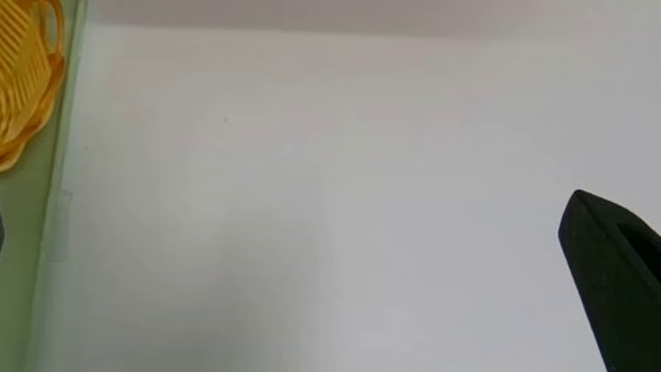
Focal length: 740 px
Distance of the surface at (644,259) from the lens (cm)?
11.2 cm.

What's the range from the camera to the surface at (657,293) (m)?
0.103 m.

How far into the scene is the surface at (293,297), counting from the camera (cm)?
29.2 cm.

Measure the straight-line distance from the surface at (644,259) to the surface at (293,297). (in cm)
19.3 cm.

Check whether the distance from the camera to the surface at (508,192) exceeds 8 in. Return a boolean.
True

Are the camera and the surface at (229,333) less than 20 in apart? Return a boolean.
True

